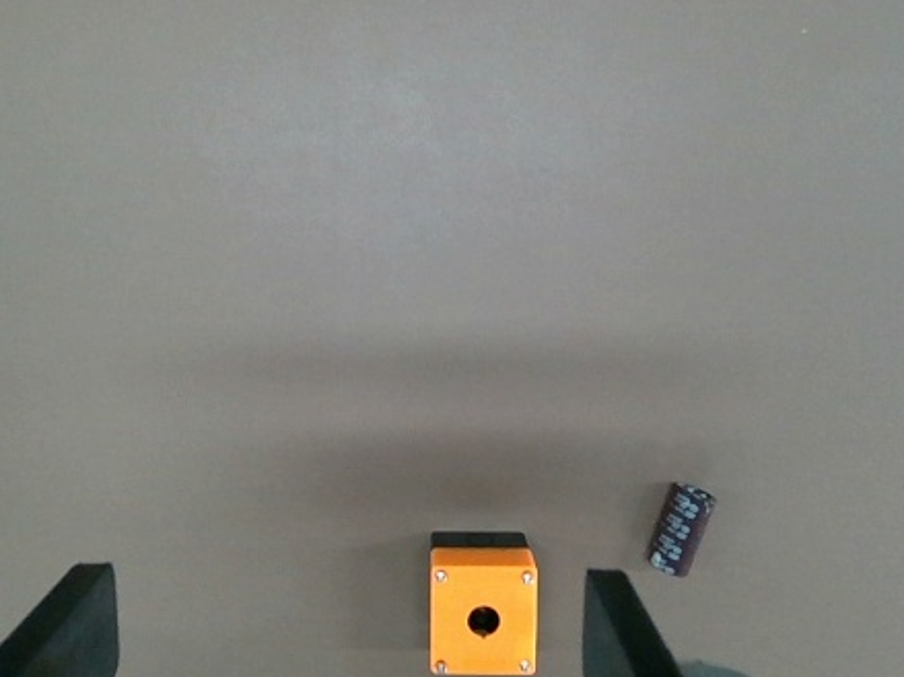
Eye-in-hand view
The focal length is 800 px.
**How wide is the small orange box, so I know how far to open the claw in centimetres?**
7.1

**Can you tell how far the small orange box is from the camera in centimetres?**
53.7

